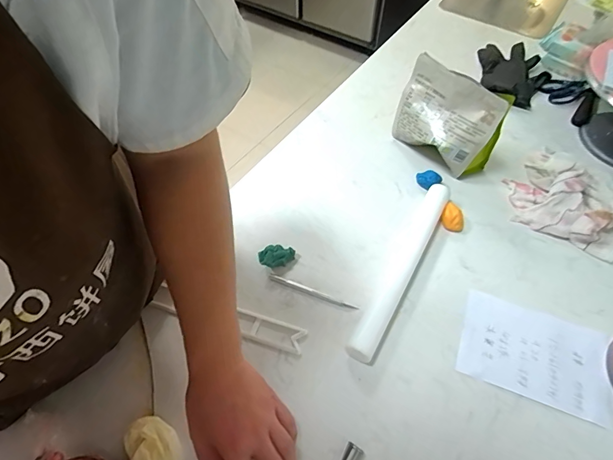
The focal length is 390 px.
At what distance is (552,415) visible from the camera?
0.475 meters

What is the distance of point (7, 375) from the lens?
0.277 m

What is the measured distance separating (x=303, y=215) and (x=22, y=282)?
0.449 metres

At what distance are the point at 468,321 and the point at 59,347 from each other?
0.484 meters

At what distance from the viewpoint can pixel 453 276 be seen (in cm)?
58.6

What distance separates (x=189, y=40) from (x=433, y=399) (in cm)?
47.2

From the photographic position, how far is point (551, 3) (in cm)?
134.5

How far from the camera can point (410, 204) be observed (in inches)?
26.55

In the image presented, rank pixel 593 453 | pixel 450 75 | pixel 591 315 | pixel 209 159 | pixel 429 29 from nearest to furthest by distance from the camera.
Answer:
pixel 209 159 → pixel 593 453 → pixel 591 315 → pixel 450 75 → pixel 429 29

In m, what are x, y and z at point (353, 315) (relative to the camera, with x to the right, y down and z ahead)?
(0.066, 0.120, 0.546)

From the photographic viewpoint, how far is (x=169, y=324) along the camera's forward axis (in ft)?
1.739

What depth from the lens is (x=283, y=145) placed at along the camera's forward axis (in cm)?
73.3

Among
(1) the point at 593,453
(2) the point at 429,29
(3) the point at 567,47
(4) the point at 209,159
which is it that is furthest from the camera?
(2) the point at 429,29

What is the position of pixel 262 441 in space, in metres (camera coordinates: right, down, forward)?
(-0.045, 0.215, 0.395)

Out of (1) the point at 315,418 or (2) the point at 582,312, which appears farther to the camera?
(2) the point at 582,312

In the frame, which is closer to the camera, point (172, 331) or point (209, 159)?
point (209, 159)

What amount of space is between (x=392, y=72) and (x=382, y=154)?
0.900ft

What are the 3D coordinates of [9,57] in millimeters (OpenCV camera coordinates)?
(-124, -72, 160)

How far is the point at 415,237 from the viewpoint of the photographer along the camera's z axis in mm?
623

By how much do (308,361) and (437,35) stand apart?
1.008 metres

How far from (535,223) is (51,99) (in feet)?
2.223

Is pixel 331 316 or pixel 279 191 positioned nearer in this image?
pixel 331 316

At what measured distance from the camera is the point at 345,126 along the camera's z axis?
0.794m
